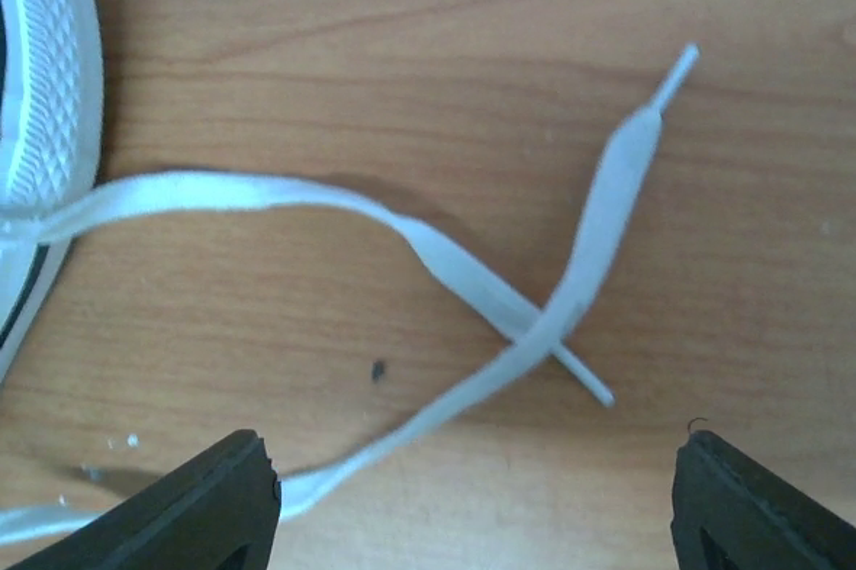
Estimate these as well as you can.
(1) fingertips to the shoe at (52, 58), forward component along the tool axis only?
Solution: 0.077 m.
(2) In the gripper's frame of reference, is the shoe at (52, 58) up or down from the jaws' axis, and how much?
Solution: 0.056 m up.
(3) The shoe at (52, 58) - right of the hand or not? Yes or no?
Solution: No.
